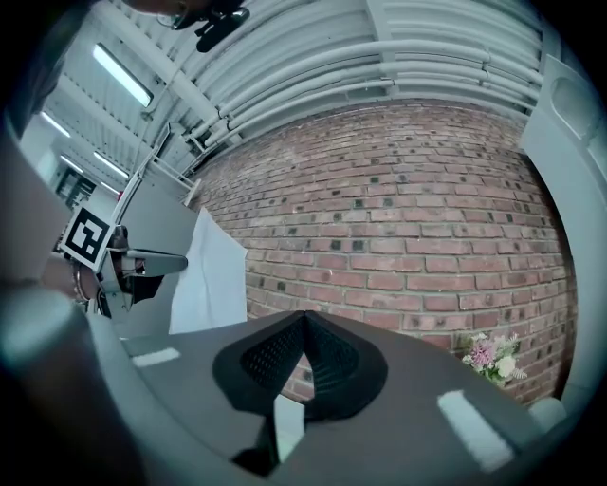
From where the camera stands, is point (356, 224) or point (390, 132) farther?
point (390, 132)

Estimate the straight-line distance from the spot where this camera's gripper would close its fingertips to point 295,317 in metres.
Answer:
0.01

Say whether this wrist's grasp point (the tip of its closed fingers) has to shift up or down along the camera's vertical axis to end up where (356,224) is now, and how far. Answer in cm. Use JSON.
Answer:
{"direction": "up", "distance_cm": 11.2}

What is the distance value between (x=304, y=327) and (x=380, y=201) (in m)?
0.53

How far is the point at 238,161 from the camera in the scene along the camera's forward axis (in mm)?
1186

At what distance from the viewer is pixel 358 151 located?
0.63m

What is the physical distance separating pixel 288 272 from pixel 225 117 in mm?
1620

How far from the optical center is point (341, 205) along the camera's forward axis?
0.56 metres

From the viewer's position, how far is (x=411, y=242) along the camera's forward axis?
404 mm

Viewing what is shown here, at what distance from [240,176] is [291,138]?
0.50 m

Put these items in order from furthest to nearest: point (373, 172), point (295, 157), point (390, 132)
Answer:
1. point (295, 157)
2. point (390, 132)
3. point (373, 172)

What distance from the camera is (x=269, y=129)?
1222 mm

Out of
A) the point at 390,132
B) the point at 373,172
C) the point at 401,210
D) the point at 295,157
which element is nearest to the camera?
the point at 401,210

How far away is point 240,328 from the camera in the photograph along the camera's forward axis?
72 millimetres

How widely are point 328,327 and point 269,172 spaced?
964mm

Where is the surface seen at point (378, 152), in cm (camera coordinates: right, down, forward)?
(35.2, -42.5, 58.2)

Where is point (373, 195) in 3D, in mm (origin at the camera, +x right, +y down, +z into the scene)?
(265, -179, 518)

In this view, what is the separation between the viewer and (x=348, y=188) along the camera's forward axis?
57.5cm

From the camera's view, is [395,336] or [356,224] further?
[356,224]

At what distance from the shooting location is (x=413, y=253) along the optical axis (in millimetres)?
390

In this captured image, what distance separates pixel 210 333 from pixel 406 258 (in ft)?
1.63

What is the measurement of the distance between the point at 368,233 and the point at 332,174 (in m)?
0.35

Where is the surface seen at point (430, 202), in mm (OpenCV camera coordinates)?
(451, -138, 414)

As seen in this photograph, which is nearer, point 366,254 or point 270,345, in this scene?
point 270,345

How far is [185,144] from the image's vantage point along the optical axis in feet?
4.57

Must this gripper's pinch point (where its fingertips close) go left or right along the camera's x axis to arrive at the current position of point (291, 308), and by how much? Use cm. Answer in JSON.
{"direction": "left", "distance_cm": 4.3}

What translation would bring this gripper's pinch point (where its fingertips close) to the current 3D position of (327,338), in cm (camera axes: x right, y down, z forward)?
(2.0, 0.6, -3.1)
